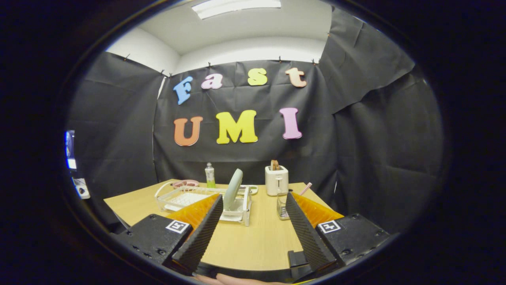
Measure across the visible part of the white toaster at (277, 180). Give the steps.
Physical size ≈ 12.9 cm
Edges: (265, 181), (288, 180)
Size in the image = sqrt((288 - 265)^2 + (181 - 180)^2) = 23 px
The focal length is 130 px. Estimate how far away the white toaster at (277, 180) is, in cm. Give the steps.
Distance from the camera = focal length * physical size / size in the image = 130 * 12.9 / 23 = 72.9 cm
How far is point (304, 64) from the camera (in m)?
1.06
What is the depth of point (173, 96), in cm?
106.2
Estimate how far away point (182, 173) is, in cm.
99.9
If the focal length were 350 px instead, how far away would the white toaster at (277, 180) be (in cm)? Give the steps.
Distance from the camera = focal length * physical size / size in the image = 350 * 12.9 / 23 = 196.3 cm
